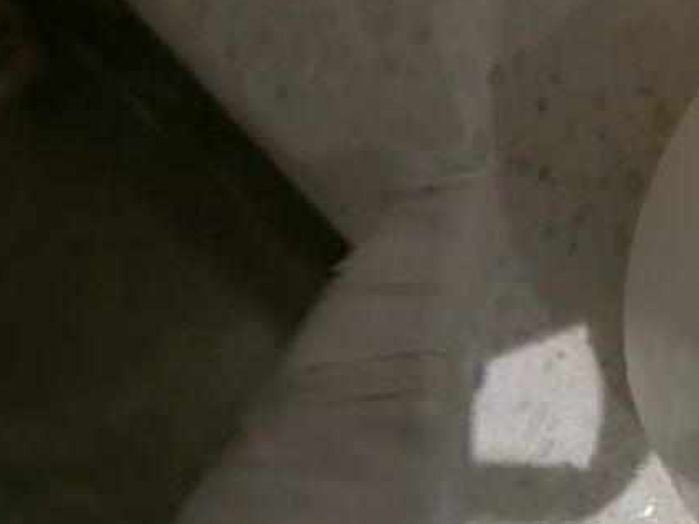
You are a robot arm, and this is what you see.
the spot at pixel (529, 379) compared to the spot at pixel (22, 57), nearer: The spot at pixel (22, 57)
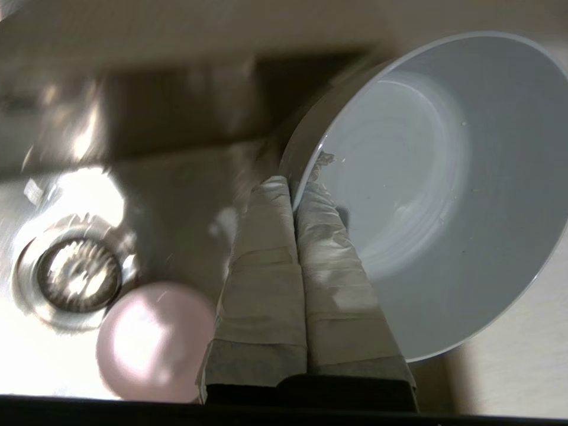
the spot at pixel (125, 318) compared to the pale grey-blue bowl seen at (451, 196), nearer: The pale grey-blue bowl seen at (451, 196)
